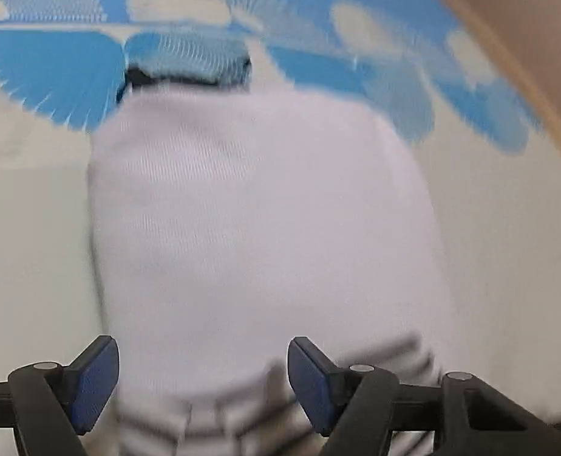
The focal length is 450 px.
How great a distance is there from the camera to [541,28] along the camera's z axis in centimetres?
105.0

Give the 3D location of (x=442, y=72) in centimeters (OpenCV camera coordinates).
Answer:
(27.3, -25.1, 67.4)

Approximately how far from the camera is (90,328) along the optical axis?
0.224 metres

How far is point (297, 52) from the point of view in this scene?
1.625 feet

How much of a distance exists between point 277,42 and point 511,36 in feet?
3.360

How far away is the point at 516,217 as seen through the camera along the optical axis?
53.2 cm

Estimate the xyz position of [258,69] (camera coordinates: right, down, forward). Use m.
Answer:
(-0.019, -0.162, 0.441)

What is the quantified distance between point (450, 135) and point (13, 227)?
0.517 metres

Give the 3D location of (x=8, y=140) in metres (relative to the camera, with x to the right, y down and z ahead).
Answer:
(-0.183, -0.061, 0.261)

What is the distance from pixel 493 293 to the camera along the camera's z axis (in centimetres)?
42.1

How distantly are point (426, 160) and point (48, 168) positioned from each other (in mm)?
391

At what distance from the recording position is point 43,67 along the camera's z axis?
319 millimetres

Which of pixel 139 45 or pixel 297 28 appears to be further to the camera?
pixel 297 28

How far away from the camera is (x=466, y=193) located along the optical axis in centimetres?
49.6

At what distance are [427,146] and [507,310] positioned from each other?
20.7 cm

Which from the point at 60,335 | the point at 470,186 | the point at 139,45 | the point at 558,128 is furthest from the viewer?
the point at 558,128

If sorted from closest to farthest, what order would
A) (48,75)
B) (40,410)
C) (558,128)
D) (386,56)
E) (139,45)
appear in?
(40,410) < (48,75) < (139,45) < (386,56) < (558,128)

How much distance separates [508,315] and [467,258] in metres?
0.076

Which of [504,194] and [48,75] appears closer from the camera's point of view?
[48,75]

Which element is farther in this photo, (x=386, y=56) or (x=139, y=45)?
(x=386, y=56)

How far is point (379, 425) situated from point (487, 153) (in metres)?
0.593

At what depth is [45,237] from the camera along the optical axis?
0.239 metres

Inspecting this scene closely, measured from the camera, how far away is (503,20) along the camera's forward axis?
114.1 cm
